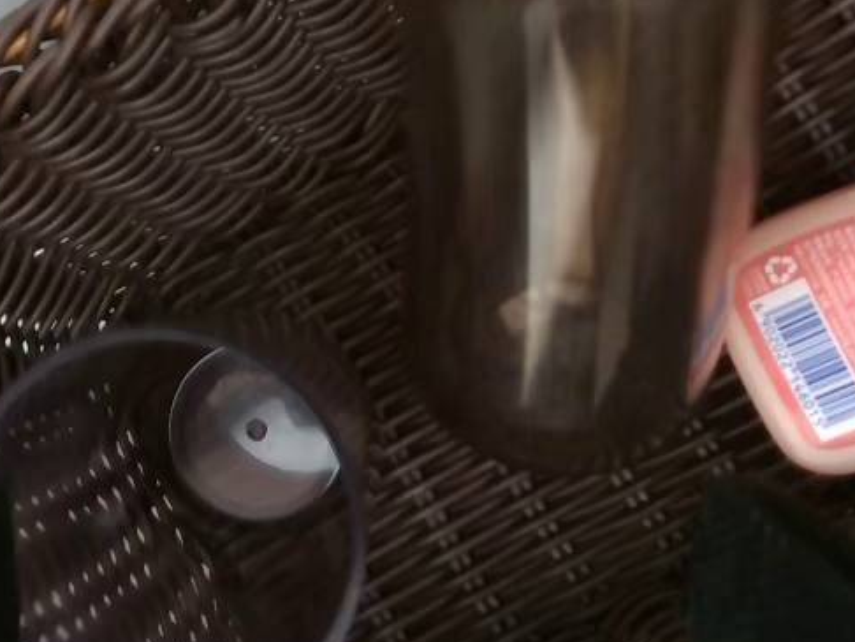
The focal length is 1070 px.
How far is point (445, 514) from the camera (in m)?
0.262
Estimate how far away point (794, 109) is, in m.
0.247
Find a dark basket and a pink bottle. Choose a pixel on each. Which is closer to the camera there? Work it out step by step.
Dark basket: at (166, 143), depth ~ 24.1 cm
Pink bottle: at (803, 313), depth ~ 21.2 cm
Depths: 21.2 < 24.1
Answer: pink bottle
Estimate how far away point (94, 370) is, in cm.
25.7
